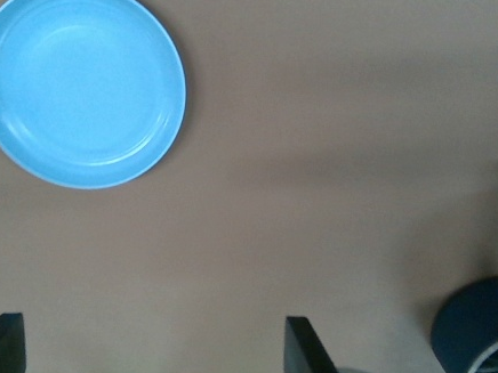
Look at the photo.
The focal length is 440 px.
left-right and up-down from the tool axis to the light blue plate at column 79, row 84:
left: 9cm and up: 11cm
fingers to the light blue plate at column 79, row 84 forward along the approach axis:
28cm
